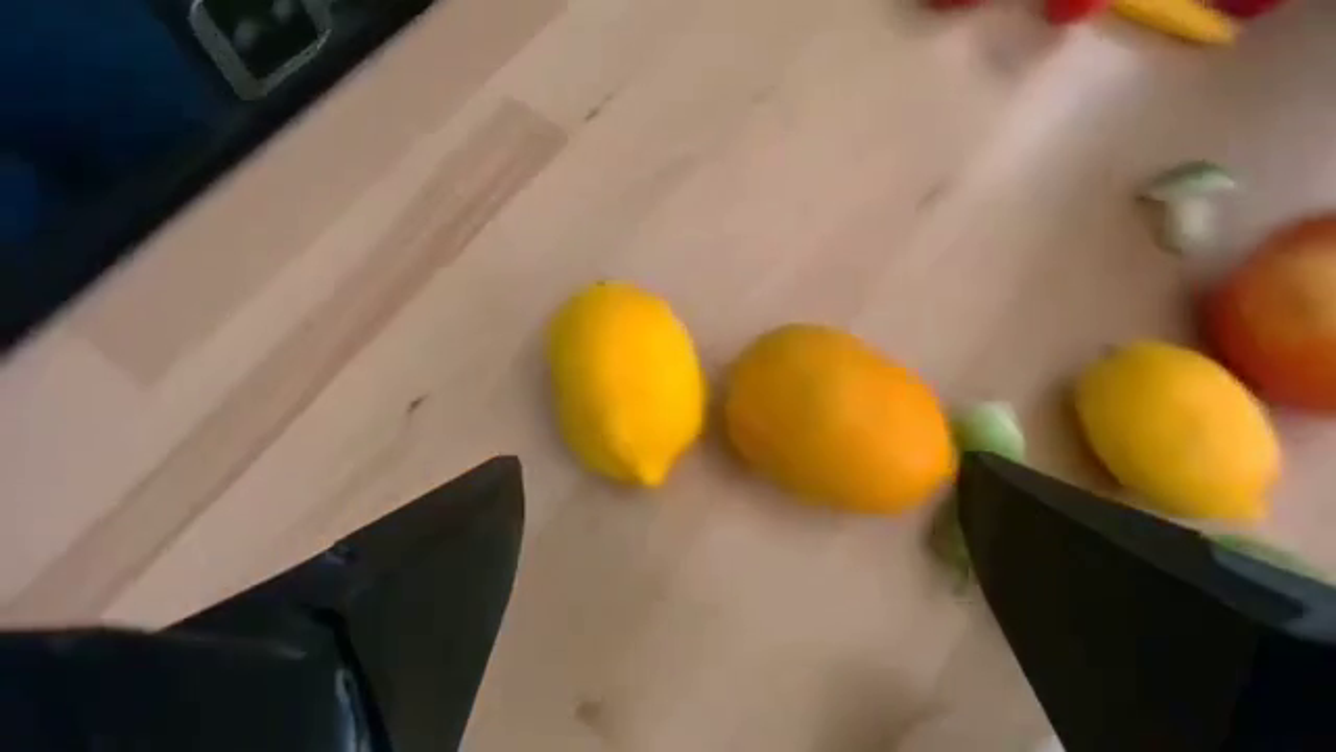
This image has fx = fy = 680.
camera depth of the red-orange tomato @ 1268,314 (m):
0.25
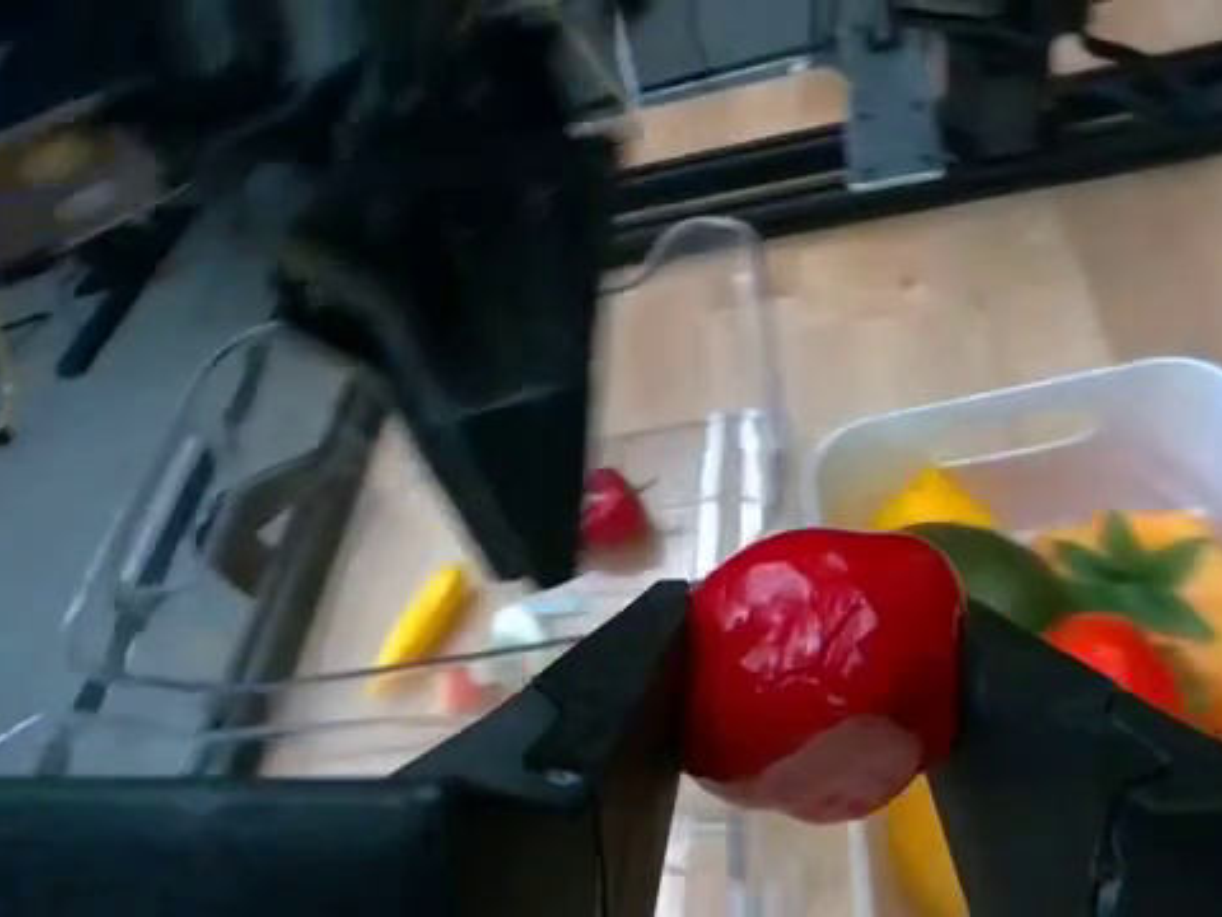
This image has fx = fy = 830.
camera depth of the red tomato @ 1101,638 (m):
0.18
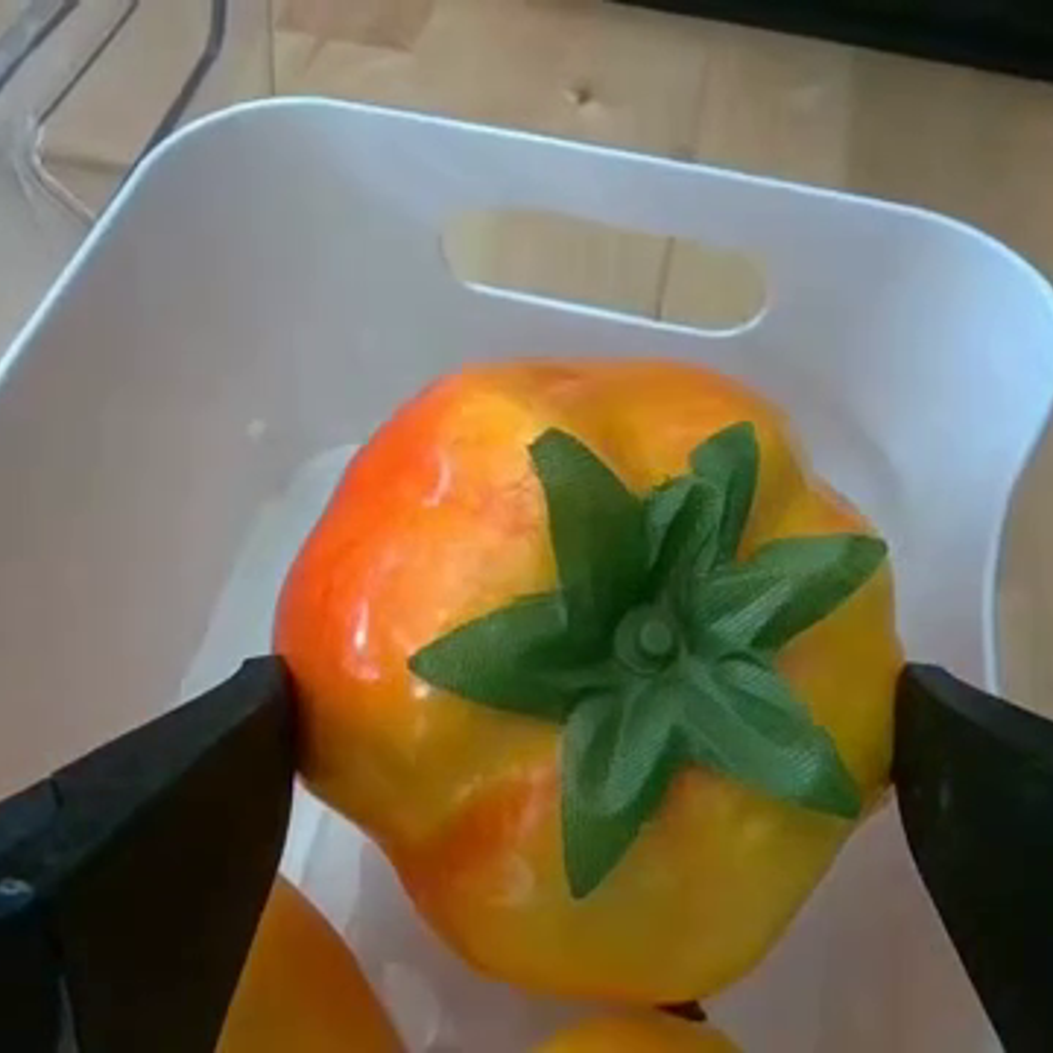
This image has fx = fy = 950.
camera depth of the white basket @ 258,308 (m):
0.17
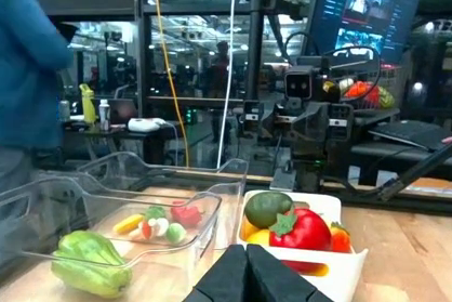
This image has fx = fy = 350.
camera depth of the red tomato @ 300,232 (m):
0.36
